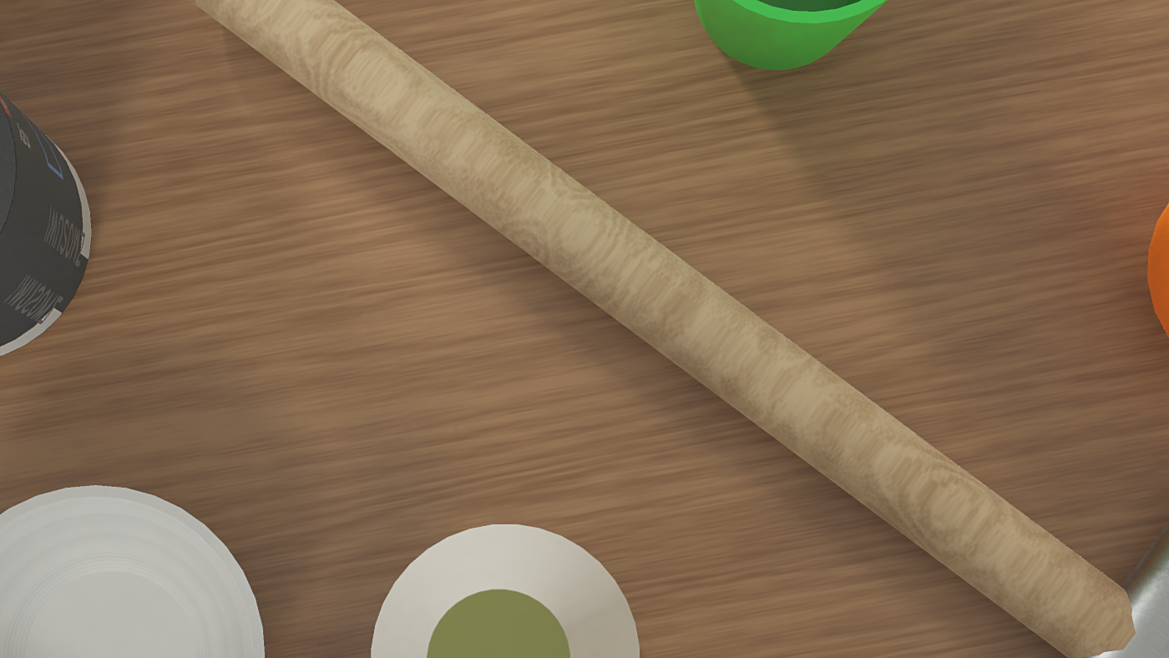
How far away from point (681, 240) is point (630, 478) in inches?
2.78

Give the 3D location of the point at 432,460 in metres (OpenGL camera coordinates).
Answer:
(-0.044, -0.038, -0.733)

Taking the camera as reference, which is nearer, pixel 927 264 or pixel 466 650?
pixel 466 650

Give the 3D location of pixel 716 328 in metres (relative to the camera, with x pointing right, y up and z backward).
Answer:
(0.037, 0.000, -0.712)

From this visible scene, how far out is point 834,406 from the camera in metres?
0.71

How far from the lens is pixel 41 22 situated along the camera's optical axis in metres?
0.75

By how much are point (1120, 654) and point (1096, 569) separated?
0.03m

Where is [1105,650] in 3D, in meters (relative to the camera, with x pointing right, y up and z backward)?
(0.143, -0.088, -0.704)

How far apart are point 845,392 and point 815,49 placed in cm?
9.6

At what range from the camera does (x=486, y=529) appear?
0.59m

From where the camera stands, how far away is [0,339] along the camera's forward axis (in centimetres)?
70.8

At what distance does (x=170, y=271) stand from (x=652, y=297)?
141mm

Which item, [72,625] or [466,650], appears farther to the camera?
[72,625]

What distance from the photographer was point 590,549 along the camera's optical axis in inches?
28.74

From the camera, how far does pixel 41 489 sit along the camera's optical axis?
0.73m

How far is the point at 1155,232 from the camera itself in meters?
0.71

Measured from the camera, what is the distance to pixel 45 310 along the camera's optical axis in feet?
2.34

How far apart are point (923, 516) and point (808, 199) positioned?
0.10m

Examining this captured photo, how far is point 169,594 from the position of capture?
0.72 m

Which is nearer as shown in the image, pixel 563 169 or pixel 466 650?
pixel 466 650

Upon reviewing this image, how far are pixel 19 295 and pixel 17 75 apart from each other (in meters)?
0.09
